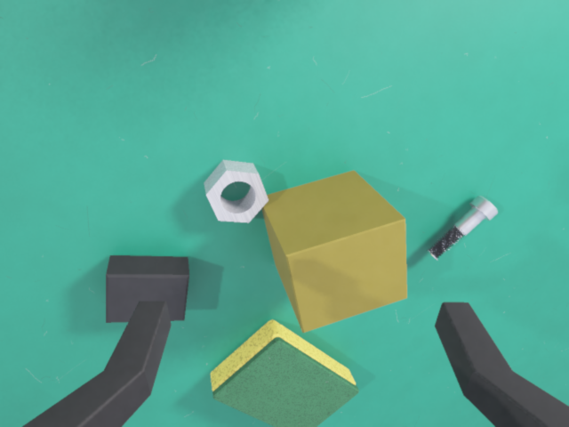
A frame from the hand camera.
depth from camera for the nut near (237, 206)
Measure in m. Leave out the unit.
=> 0.244
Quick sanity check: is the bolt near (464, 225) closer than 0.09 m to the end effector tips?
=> No
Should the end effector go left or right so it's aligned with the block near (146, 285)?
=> left
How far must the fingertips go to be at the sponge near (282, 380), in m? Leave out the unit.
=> 0.204
